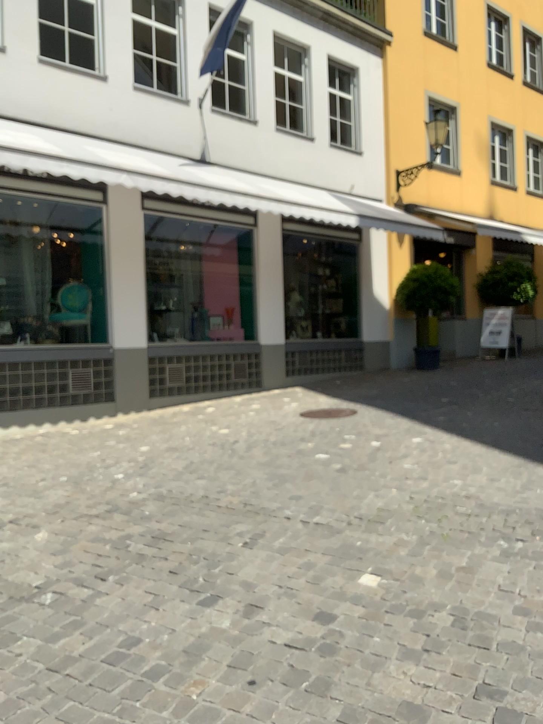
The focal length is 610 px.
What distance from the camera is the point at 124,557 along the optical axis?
10.9 feet

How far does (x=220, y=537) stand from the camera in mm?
3566

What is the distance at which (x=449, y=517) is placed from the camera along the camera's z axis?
3.84 m

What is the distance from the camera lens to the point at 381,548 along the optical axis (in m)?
3.36

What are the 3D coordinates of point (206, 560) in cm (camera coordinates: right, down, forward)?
(-35, 107, 325)

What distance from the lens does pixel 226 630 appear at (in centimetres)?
254

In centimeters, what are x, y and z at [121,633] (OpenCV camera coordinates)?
(-63, 114, 254)

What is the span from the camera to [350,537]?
3533 millimetres

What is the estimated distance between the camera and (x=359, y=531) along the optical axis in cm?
362

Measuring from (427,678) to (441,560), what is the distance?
1052 mm

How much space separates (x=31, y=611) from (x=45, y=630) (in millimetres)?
217

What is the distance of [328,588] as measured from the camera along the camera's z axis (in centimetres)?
290

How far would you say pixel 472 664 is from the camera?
2.28 m

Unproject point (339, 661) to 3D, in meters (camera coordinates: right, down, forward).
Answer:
(0.25, 1.15, 2.31)
